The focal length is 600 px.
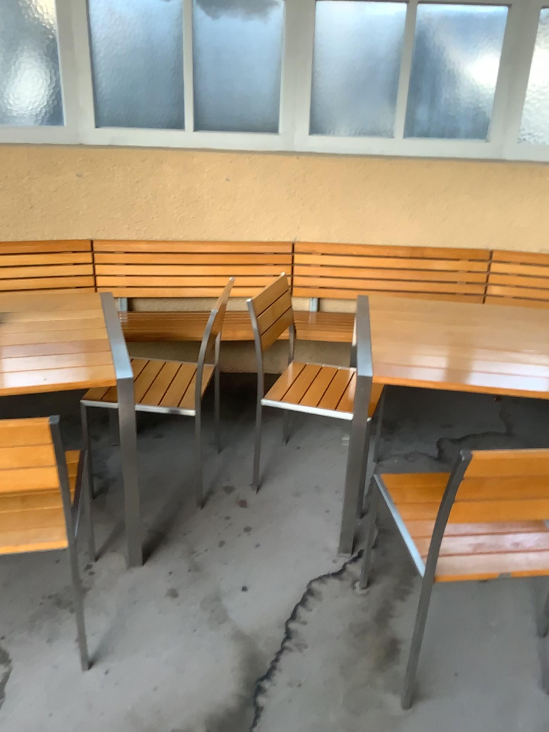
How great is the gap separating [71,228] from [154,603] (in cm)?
205

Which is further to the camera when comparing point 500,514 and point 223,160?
point 223,160

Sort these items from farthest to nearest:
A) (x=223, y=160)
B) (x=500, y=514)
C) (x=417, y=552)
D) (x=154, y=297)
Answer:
(x=223, y=160) > (x=154, y=297) > (x=417, y=552) > (x=500, y=514)

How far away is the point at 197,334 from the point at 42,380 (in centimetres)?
142

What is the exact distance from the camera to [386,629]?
1935mm

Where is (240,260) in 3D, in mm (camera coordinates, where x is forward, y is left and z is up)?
(3354, 184, 542)

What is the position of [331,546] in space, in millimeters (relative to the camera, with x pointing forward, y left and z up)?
(2275, -219, -708)

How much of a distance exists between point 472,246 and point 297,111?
1.21 m

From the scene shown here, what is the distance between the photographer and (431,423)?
3.20 m

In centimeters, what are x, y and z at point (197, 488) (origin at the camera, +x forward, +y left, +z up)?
(257, 32, -56)

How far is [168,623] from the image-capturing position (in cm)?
191

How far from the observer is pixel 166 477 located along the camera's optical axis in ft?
8.62

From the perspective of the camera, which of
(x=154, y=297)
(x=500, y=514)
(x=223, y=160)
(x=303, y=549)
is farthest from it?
(x=223, y=160)

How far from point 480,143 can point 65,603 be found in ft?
9.84

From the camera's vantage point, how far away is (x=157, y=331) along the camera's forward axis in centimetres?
316

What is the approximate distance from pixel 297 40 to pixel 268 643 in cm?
286

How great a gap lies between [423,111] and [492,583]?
7.97ft

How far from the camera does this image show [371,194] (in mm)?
3318

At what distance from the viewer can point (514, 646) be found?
6.22ft

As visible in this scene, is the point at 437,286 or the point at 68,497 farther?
the point at 437,286

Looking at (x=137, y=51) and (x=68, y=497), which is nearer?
(x=68, y=497)

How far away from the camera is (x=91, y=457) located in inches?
108

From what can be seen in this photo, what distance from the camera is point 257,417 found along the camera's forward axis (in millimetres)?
2664
